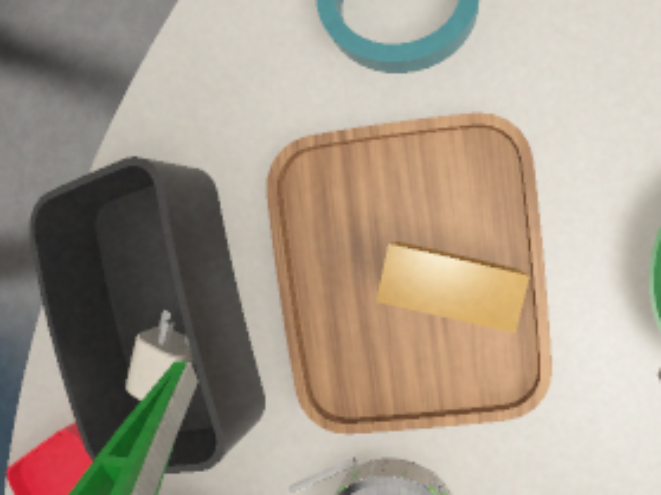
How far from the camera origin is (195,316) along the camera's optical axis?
27.9 centimetres

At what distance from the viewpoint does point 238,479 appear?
34.9 cm

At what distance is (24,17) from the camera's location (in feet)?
4.722

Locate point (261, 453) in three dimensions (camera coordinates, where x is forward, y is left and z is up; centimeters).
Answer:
(34.3, 5.2, -14.3)

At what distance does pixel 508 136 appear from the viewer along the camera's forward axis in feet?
0.936

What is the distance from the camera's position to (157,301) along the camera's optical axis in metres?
0.353

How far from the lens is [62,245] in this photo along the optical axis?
325 millimetres

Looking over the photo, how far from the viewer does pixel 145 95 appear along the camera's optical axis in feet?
1.159

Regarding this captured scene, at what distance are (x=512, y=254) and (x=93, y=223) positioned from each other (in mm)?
294

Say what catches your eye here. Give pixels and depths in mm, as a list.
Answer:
- plug (157, 356): 310 mm
- bin (131, 292): 358 mm
- block (453, 287): 260 mm
- tray (339, 256): 320 mm

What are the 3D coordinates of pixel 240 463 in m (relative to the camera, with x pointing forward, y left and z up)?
(0.347, 0.070, -0.152)

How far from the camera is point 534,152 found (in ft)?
0.958
